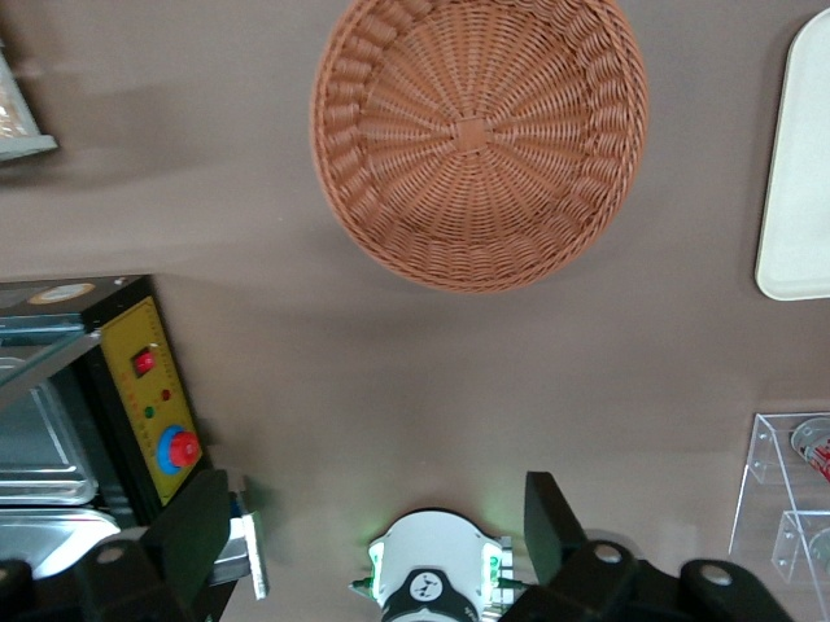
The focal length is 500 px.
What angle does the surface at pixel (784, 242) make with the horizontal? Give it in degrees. about 1 degree
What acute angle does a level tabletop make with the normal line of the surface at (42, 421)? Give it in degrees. about 82 degrees
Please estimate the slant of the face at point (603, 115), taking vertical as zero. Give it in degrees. about 34 degrees
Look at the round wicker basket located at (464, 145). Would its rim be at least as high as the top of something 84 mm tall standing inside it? no
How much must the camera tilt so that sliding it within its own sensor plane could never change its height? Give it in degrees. about 24 degrees
